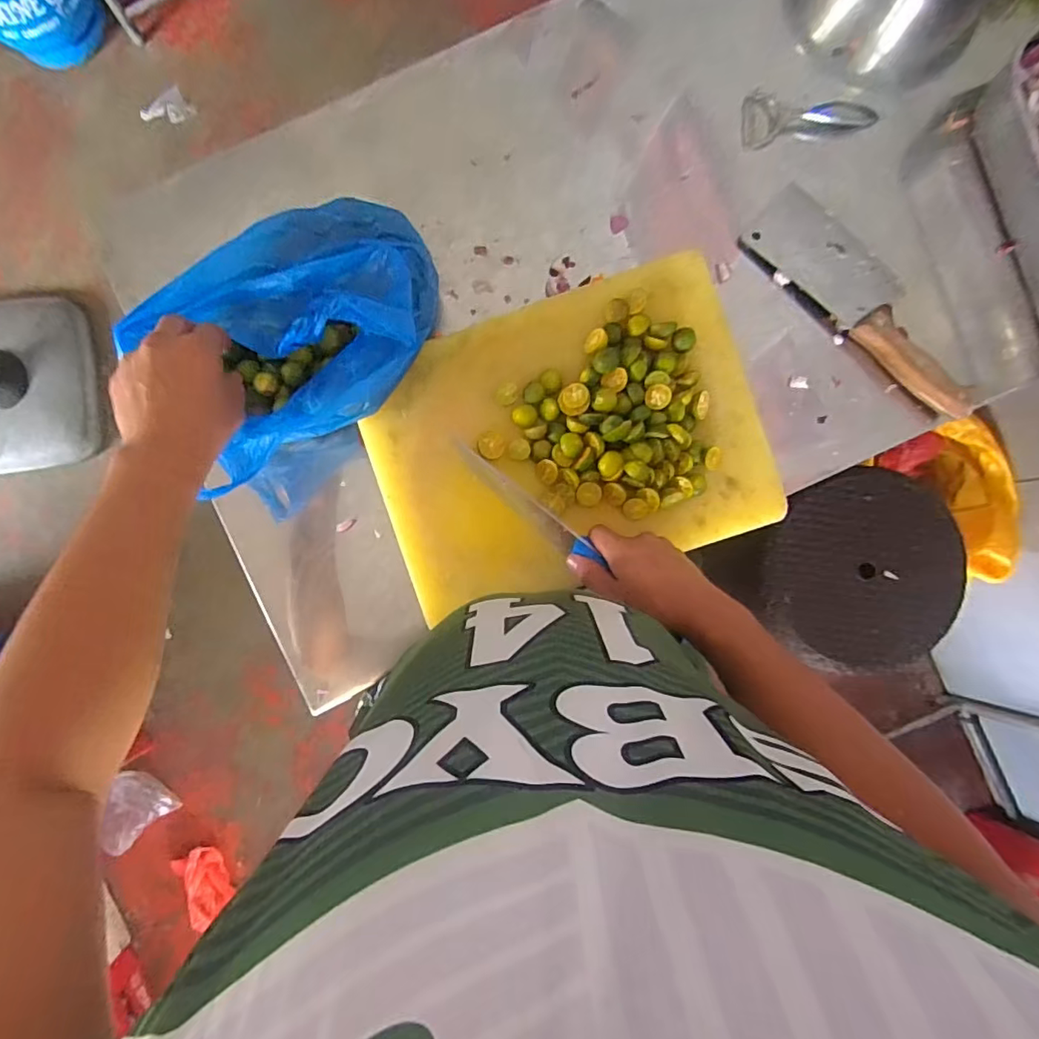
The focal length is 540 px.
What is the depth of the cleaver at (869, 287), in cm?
59.4
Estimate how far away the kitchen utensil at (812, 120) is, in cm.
59.5
